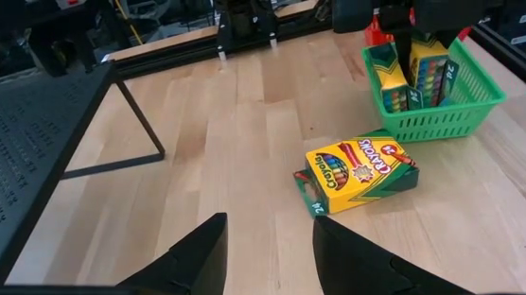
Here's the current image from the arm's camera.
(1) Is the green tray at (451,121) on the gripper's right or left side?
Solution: Right.
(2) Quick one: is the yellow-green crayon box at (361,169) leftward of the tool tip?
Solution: No.
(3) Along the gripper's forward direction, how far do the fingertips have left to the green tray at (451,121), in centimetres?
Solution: 24.6 centimetres.
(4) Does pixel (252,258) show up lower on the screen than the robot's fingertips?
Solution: Yes.
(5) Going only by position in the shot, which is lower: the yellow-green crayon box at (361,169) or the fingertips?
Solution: The fingertips.
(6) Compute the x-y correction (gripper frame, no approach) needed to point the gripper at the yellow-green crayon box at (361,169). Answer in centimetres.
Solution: Right 12.0 centimetres, then down 5.3 centimetres.
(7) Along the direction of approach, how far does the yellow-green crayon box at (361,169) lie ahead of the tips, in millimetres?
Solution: 212 millimetres.
